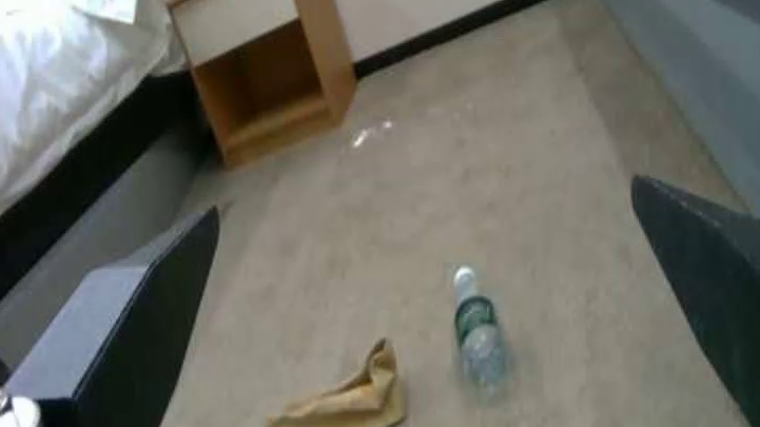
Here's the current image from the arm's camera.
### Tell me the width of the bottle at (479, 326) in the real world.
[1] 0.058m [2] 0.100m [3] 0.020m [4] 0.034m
1

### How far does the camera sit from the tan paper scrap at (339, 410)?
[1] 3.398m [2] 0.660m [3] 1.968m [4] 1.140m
2

